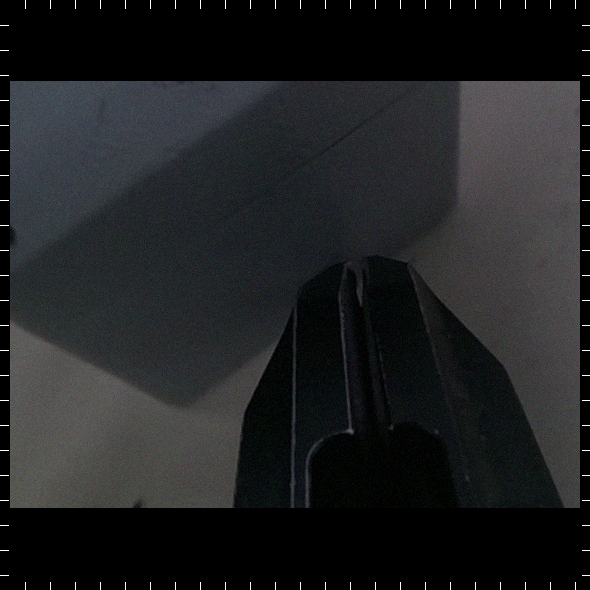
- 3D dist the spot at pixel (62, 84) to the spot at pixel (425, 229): 7.0cm
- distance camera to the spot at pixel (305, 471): 6.3cm
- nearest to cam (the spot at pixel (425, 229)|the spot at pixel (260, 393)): The spot at pixel (260, 393)
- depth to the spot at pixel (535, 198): 11.3cm
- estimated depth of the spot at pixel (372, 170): 8.4cm
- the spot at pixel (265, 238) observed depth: 8.2cm
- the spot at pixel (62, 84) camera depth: 7.2cm
